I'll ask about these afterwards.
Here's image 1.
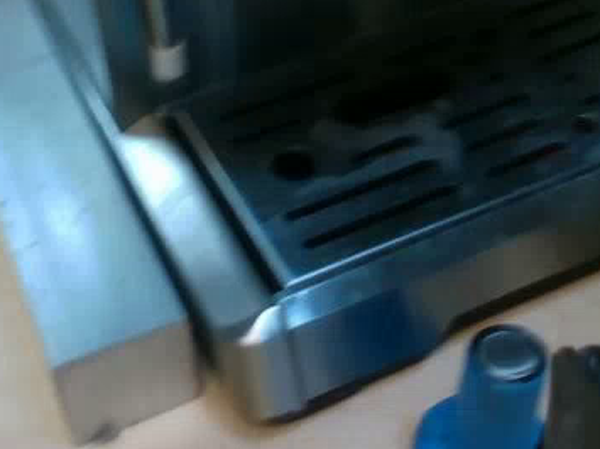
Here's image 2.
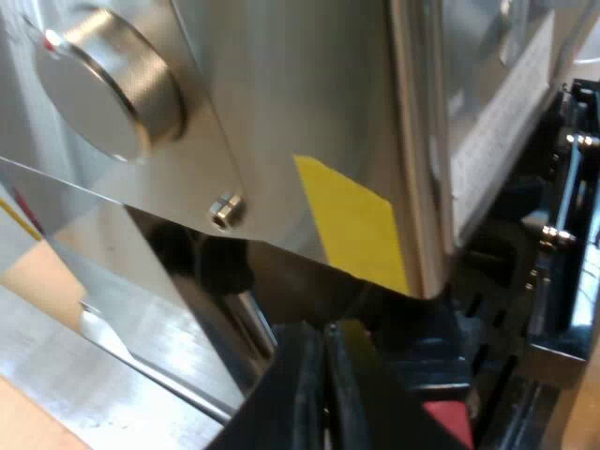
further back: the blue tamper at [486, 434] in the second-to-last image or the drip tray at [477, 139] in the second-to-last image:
The drip tray.
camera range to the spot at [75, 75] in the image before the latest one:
460 mm.
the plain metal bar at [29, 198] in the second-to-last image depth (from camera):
408 mm.
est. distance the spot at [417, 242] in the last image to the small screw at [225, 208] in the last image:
60 mm.
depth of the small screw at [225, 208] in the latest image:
166 mm.
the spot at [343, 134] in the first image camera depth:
418 mm.
